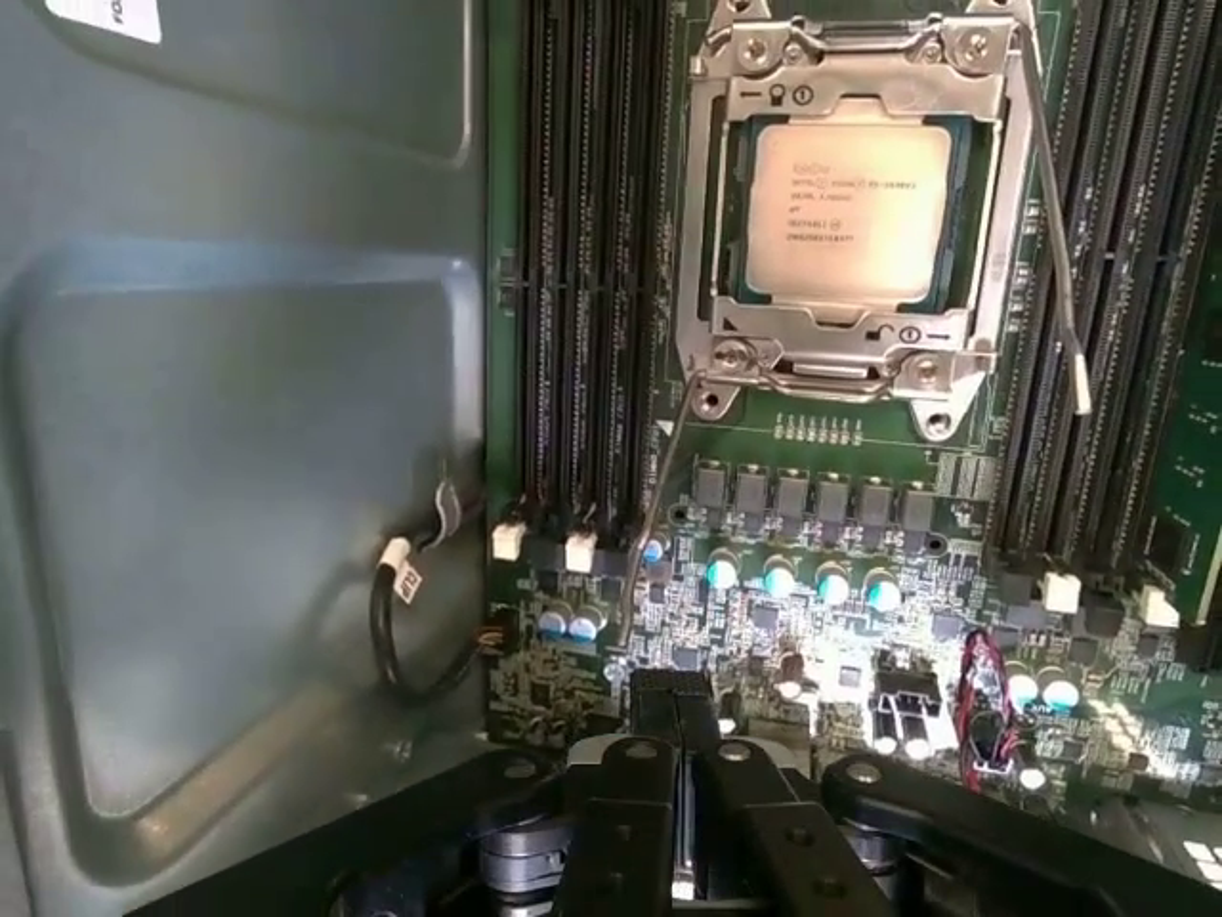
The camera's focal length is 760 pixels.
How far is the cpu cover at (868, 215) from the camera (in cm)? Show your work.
Actual size ≈ 7.6 cm
Opposite edges: (685, 204), (1020, 225)
Apparent size = sqrt((1020 - 685)^2 + (225 - 204)^2) = 336 px
Depth = focal length * actual size / apparent size = 760 * 7.6 / 336 = 17.2 cm
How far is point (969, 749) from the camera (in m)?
0.197
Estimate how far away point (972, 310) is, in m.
0.174
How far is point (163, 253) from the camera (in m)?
0.105
